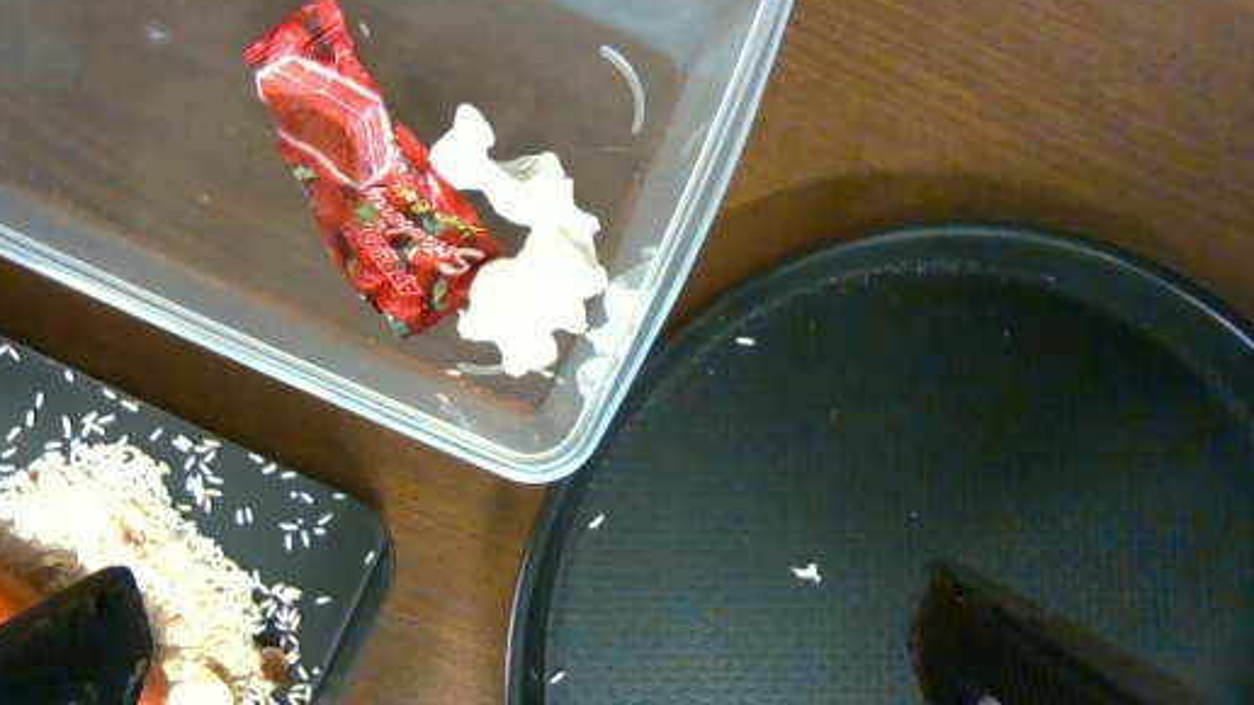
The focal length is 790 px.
| object width the red foil wrapper | 47mm |
| approx. length of the red foil wrapper | 128mm |
